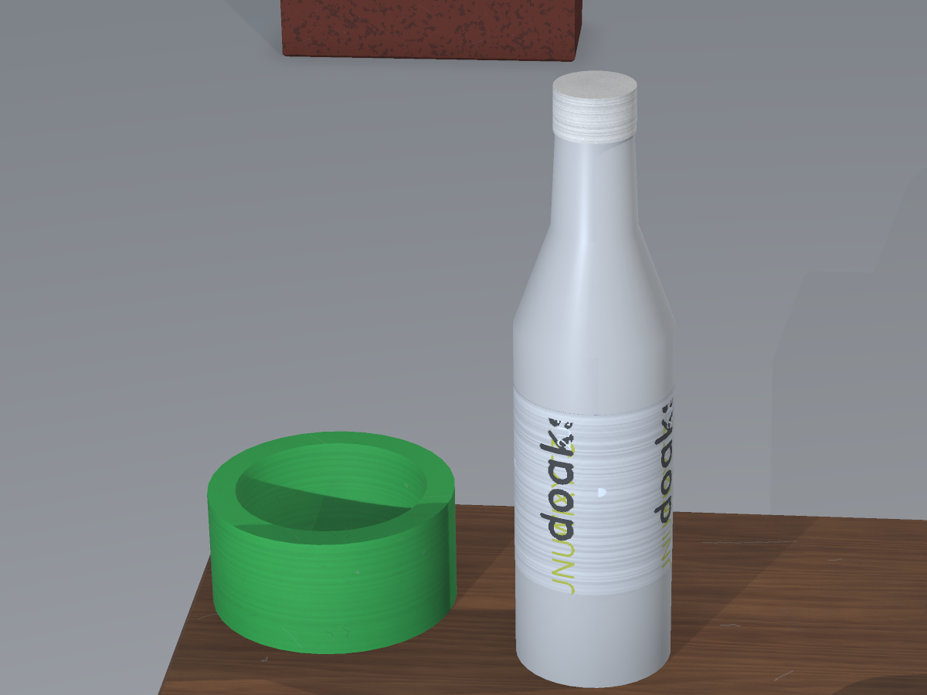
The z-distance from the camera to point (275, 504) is 1.21 meters.
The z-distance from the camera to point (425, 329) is 3.11 meters.
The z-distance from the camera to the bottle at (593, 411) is 1.07 meters.
